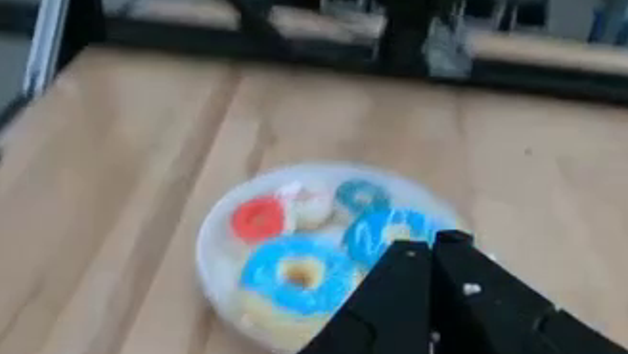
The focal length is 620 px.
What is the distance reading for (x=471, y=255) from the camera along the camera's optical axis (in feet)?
0.310

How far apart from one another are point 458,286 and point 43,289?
39.2cm

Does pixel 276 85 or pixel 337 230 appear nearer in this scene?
pixel 337 230

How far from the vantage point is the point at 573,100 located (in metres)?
0.688

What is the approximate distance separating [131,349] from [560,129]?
472 millimetres

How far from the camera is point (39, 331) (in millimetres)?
392

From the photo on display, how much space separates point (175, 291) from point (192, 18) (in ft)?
1.406

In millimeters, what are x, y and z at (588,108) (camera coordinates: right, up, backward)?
(312, 78, -679)

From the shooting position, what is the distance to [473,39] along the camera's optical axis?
31.01 inches

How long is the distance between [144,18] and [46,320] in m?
0.442

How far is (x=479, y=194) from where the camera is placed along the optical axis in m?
0.534

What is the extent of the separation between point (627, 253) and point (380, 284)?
1.535 feet

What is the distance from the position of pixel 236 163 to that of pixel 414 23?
258mm

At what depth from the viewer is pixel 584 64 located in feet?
2.465

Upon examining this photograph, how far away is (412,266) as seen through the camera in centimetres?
8.9

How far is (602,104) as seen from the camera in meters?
0.688

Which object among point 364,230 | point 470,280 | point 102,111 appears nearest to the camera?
point 470,280

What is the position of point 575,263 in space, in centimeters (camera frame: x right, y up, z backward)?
(20.3, -6.7, -47.0)

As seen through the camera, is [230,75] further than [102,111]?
Yes

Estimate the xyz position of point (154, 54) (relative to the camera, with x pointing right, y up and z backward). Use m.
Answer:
(-0.176, 0.137, -0.705)

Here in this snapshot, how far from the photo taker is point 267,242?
421 millimetres

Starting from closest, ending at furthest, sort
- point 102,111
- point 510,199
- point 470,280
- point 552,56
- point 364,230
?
point 470,280, point 364,230, point 510,199, point 102,111, point 552,56

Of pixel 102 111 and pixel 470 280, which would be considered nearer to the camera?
pixel 470 280
